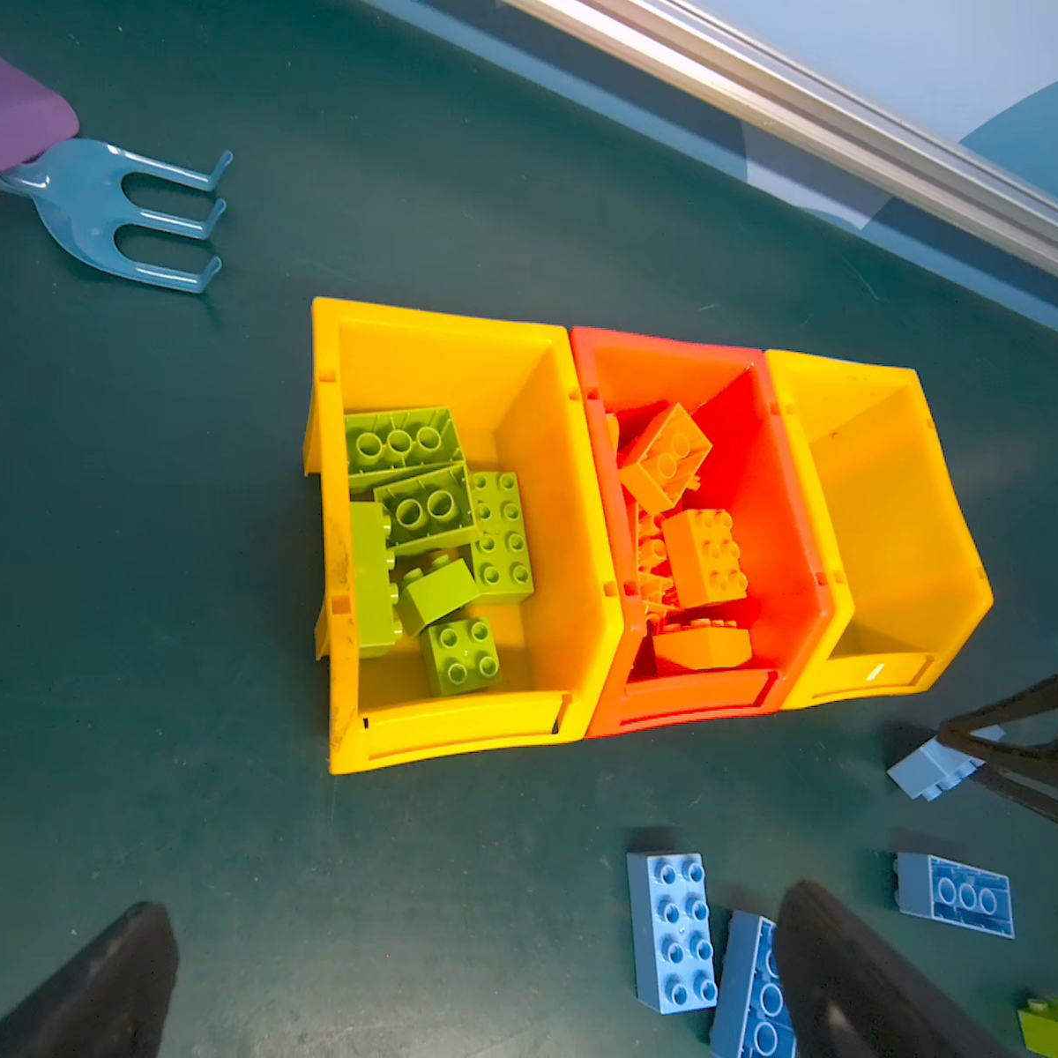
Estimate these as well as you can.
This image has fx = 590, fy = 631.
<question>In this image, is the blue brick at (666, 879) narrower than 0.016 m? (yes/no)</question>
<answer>no</answer>
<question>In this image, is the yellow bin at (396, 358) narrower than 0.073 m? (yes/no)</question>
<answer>no</answer>
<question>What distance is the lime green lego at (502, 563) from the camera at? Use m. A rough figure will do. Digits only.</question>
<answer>0.30</answer>
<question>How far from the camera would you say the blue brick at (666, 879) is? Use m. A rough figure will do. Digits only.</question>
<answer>0.29</answer>
